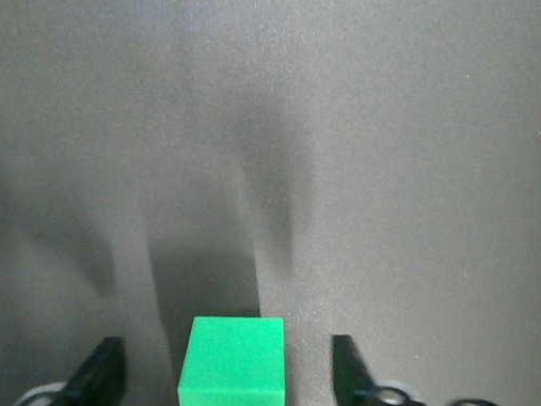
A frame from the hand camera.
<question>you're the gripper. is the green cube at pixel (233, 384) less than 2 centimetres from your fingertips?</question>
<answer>No</answer>
